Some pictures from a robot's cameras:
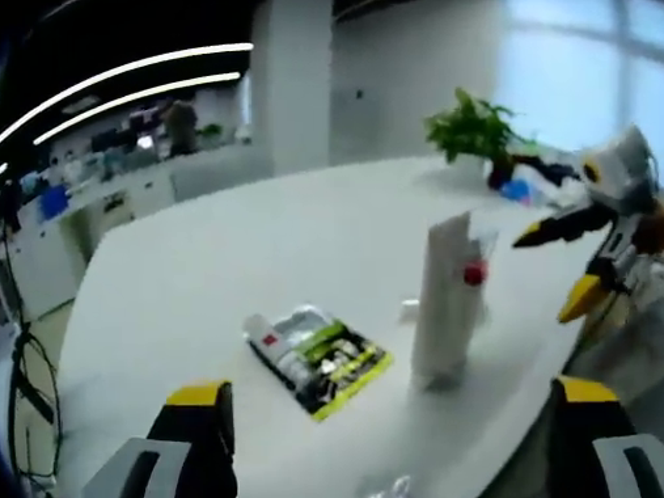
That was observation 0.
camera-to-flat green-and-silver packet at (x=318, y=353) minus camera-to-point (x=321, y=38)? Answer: around -194.2 centimetres
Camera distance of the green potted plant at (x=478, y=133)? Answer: around 86.1 centimetres
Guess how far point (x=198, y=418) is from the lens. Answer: around 7.1 centimetres
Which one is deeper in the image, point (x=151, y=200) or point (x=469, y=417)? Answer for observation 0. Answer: point (x=151, y=200)
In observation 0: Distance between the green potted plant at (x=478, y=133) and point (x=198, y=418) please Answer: around 108.9 centimetres
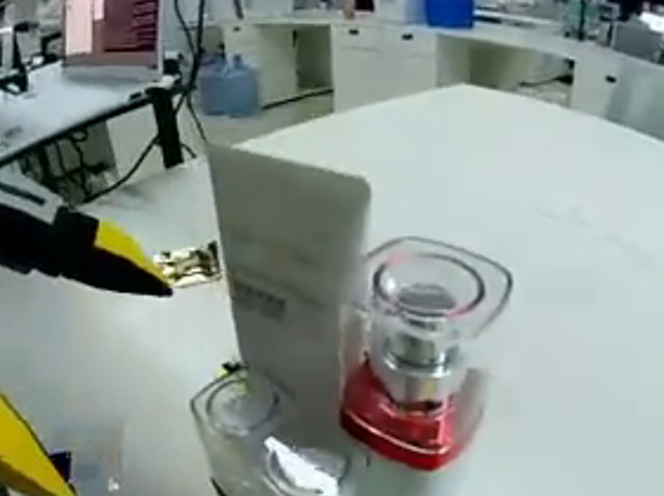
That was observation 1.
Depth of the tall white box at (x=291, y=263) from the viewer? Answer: around 14.0 centimetres
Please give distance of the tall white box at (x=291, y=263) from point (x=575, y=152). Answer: around 73.2 centimetres
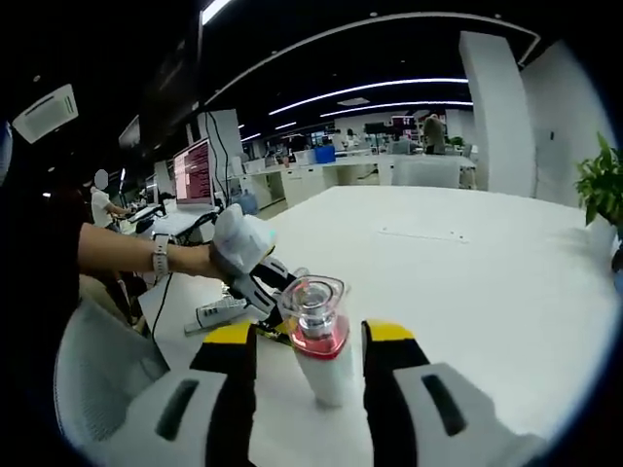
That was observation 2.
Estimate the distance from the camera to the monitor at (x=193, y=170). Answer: around 62.0 centimetres
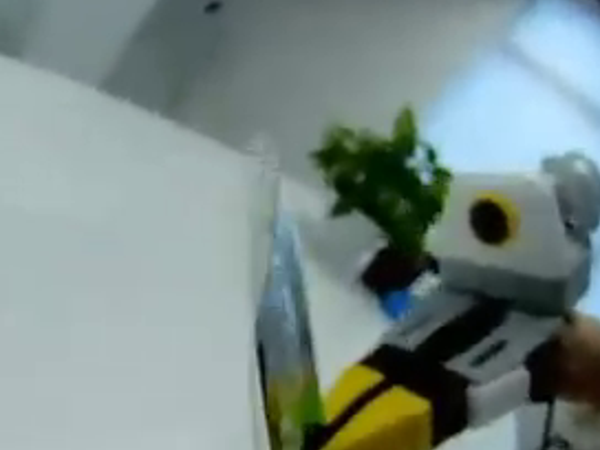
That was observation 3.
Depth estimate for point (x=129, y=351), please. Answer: around 32.5 centimetres
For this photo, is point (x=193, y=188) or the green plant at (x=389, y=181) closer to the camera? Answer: point (x=193, y=188)
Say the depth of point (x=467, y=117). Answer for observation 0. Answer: around 87.5 centimetres
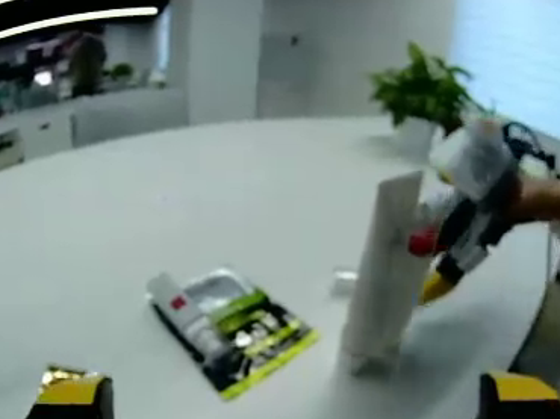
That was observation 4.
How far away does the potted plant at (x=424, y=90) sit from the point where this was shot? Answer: around 93.3 centimetres
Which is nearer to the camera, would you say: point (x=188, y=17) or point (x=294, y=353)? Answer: point (x=294, y=353)
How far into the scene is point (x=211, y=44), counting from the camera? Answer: around 248.0 centimetres
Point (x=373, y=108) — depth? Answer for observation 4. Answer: around 263.0 centimetres
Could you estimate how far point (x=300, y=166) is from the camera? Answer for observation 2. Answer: around 292.4 centimetres
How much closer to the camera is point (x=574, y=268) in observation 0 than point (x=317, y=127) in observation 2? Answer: 475.9 centimetres
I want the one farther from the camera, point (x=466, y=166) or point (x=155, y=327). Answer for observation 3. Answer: point (x=466, y=166)
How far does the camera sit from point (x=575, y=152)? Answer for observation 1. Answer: around 72.7 centimetres
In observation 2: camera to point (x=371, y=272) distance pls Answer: around 39.0 centimetres
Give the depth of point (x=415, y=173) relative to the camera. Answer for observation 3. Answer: around 103.4 centimetres
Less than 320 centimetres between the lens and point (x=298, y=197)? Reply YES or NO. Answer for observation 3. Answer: YES
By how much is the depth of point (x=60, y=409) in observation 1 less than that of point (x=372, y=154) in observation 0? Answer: 283.8 centimetres
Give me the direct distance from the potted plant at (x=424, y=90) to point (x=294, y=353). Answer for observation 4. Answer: around 96.1 centimetres
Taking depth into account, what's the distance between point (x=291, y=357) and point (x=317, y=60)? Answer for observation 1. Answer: around 386.6 centimetres
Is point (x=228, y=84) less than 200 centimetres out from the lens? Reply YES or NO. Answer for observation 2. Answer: NO
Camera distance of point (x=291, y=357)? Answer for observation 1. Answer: around 15.3 centimetres
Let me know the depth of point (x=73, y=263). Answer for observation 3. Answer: around 37.2 centimetres
